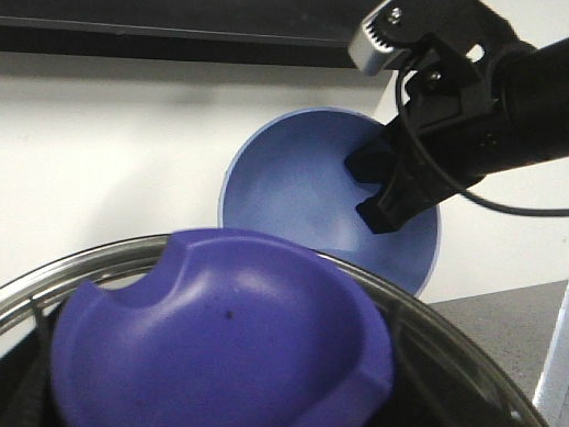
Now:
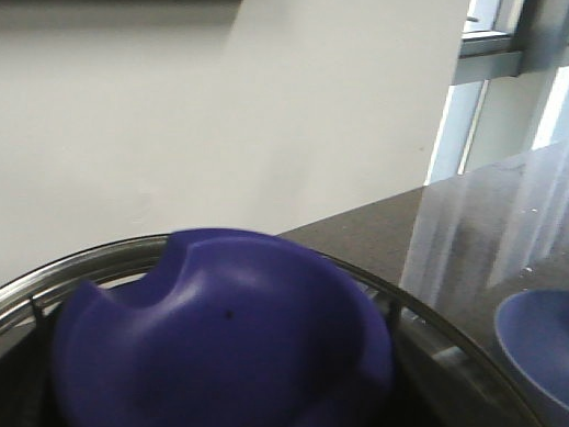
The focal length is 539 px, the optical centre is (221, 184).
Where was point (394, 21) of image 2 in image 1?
hidden
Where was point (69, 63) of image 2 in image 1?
[239, 132]
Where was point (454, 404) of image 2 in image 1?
on the gripper
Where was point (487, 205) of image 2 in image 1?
out of view
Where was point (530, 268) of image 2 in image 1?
out of view
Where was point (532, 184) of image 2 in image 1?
out of view
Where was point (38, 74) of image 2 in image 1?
[215, 139]
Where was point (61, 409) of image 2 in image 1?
on the gripper
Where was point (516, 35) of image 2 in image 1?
out of view
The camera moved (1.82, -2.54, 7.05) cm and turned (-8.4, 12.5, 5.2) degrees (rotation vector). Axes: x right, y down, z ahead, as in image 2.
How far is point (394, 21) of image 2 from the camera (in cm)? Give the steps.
In image 1: hidden, so can't triangulate
Depth by eye ≈ 64.5 cm
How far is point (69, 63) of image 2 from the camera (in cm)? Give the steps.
In image 1: (239, 132)
Lens distortion: small
Without the rotation = (239, 132) rotated by (8.4, -12.5, -5.2) degrees = (110, 53)
Parallax in x = 110 - 69 = 41 px
Pixels from centre = 110 - 221 = -111 px
Depth = (focal length · move right - pixels from centre · move ahead) / parallax = (539 · 1.82 - (-111) · 7.05) / 41 = (980.98 - (-782.55)) / 41 = 1763.53 / 41 = 43.0 cm
